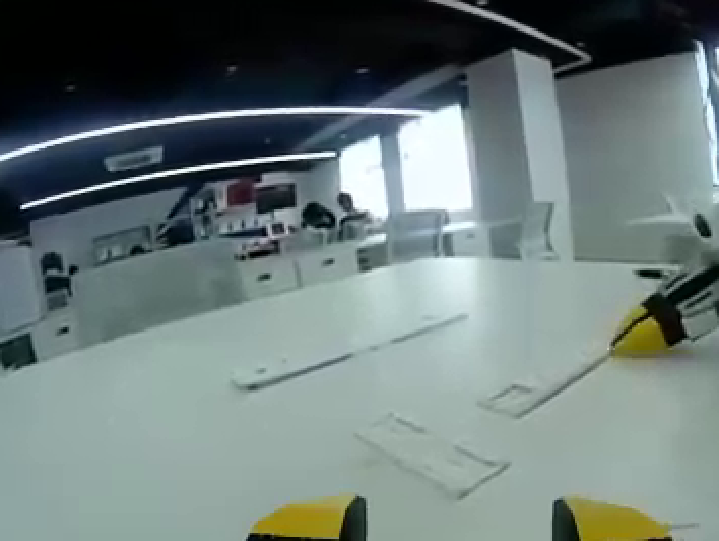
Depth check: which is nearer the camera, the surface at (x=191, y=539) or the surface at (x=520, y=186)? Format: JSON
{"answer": "surface at (x=191, y=539)"}
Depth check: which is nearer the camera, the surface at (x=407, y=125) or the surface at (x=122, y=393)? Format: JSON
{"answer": "surface at (x=122, y=393)"}
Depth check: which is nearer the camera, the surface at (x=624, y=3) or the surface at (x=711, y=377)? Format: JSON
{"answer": "surface at (x=711, y=377)"}
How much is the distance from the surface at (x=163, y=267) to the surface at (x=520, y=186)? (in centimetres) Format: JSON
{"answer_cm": 343.6}
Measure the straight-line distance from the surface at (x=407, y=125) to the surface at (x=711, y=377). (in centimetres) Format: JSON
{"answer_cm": 573.9}
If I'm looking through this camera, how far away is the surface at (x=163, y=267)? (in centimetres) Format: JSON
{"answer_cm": 102.5}
